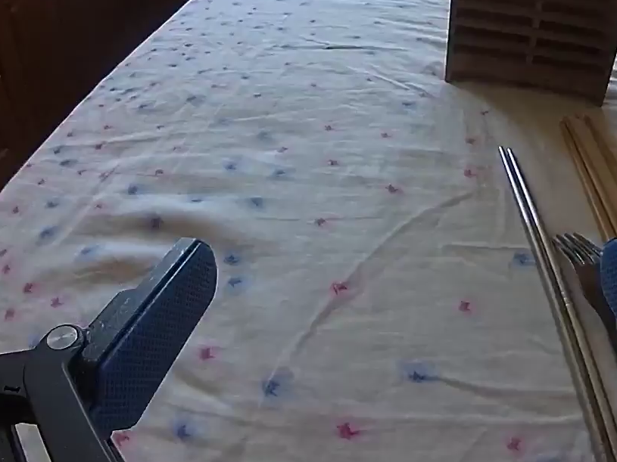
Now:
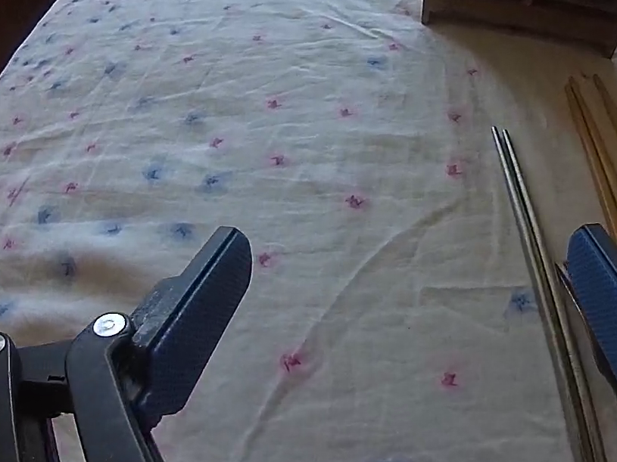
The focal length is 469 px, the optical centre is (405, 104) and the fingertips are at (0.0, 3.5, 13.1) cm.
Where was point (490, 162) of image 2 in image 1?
[497, 170]
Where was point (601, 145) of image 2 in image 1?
[589, 162]
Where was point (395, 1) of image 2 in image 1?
[424, 65]
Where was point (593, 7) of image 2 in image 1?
[582, 61]
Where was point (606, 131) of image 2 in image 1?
[593, 153]
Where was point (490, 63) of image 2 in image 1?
[500, 107]
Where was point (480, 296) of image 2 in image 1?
[489, 252]
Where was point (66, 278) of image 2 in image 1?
[153, 230]
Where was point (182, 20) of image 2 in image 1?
[250, 69]
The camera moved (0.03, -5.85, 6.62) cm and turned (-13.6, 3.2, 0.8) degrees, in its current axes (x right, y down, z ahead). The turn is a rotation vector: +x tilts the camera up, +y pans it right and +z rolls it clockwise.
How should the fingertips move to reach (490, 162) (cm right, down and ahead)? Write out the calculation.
Match in image 1: (497, 170)
Lens distortion: small
Without the rotation = (497, 170) rotated by (13.6, -3.2, -0.8) degrees = (470, 57)
Disparity in y = 57 - 162 = -105 px
Pixels from centre = 57 - 104 = -47 px
Depth = (focal length × move down - pixels from centre × move ahead) / disparity = (469 × (-5.85) - (-47) × 6.62) / (-105) = (-2743.65 - (-311.14)) / (-105) = -2432.51 / (-105) = 23.2 cm
Right of the camera = (x - centre x) × depth / focal length = (490 - 405) × 23.2 / 469 = 4.2 cm
Down from the camera = (y - centre y) × depth / focal length = (162 - 104) × 23.2 / 469 = 2.9 cm
From the fingertips = (right, down, depth) - fingertips = (4.2, 2.9, 23.2) - (0.0, 3.5, 13.1) = (4.2, -0.6, 10.1) cm
Between the fingers? no
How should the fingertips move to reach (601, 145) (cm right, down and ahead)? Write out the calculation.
Match in image 1: (589, 162)
Lens distortion: large, but it mostly cancels out here
Without the rotation = (589, 162) rotated by (13.6, -3.2, -0.8) degrees = (559, 48)
Disparity in y = 48 - 145 = -97 px
Pixels from centre = 48 - 104 = -56 px
Depth = (focal length × move down - pixels from centre × move ahead) / disparity = (469 × (-5.85) - (-56) × 6.62) / (-97) = (-2743.65 - (-370.72)) / (-97) = -2372.93 / (-97) = 24.5 cm
Right of the camera ≈ 10.9 cm
Down from the camera ≈ 2.3 cm
From the fingertips = (right, down, depth) - fingertips = (10.9, 2.3, 24.5) - (0.0, 3.5, 13.1) = (10.9, -1.2, 11.4) cm
Between the fingers? no
